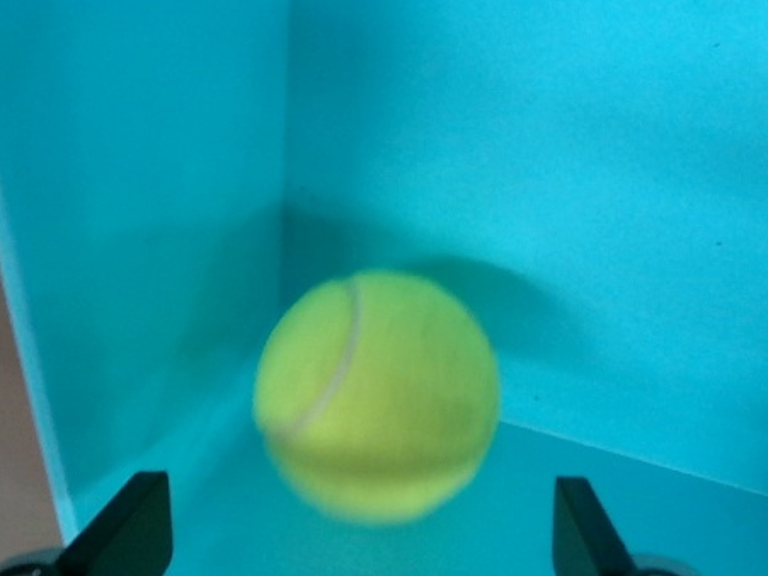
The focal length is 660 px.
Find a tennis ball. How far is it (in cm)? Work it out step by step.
Pixel: (378, 368)
Opposite edges: (376, 271), (376, 522)
Span in pixels = 522 - 271 = 251 px
Actual span ≈ 6.5 cm
Depth = focal length × actual span / span in pixels = 660 × 6.5 / 251 = 17.1 cm
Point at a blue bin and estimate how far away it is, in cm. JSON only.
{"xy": [613, 87], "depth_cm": 16.9}
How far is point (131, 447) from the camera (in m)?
0.170
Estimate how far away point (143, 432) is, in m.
0.173
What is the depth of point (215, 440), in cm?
18.9
